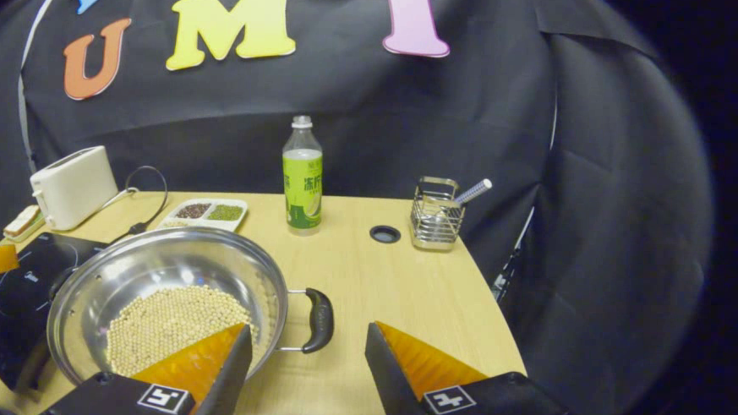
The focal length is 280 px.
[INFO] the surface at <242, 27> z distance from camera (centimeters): 48.3
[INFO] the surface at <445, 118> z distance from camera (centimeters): 66.5
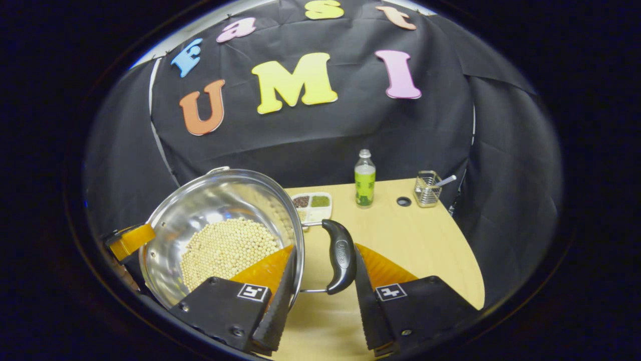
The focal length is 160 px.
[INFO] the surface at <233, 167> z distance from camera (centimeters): 74.2
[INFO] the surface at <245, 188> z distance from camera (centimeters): 21.6
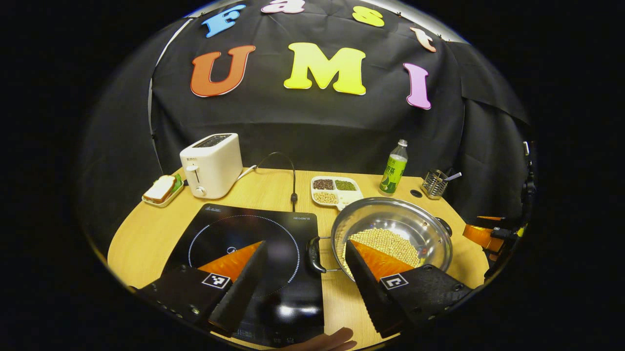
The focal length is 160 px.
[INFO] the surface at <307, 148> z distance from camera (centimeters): 64.0
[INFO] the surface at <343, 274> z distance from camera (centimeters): 21.6
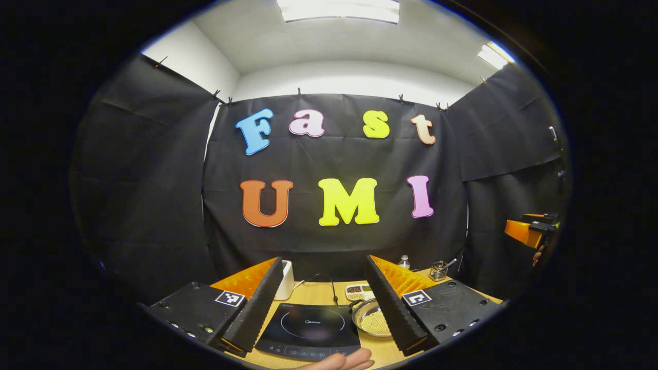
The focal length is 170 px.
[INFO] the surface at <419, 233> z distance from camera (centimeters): 82.7
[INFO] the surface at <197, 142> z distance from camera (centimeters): 78.3
